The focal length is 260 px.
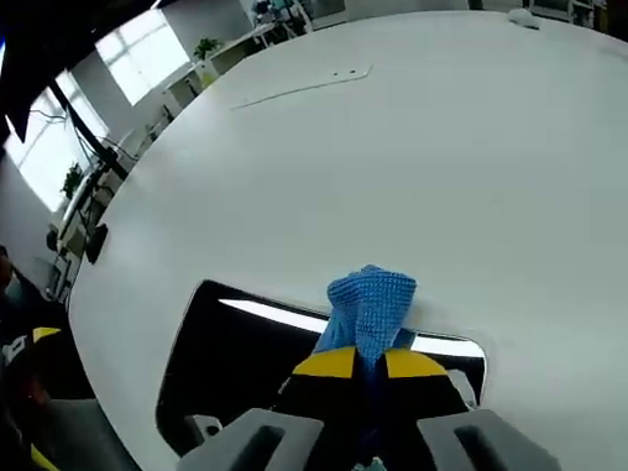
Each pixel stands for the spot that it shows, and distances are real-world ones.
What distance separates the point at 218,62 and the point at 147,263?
3828 mm

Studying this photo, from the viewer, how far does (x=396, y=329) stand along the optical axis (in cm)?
9.7

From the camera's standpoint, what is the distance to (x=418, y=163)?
0.199m

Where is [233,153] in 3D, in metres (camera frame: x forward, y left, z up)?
(0.347, 0.119, 0.114)

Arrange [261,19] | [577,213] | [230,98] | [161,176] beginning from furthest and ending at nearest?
[261,19] → [230,98] → [161,176] → [577,213]

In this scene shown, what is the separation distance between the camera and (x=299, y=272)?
0.186 m

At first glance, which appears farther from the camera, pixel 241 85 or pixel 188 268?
pixel 241 85

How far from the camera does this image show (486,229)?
0.470 ft

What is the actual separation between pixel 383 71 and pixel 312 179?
0.249 m

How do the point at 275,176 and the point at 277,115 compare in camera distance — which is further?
the point at 277,115

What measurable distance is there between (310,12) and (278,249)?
224.1 centimetres

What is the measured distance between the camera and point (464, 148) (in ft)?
0.618

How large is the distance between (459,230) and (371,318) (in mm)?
98

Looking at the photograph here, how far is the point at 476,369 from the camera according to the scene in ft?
0.329

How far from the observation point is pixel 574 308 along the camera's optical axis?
89mm

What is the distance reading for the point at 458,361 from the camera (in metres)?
0.107

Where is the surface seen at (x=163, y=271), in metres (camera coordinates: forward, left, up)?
(0.264, 0.177, -0.041)
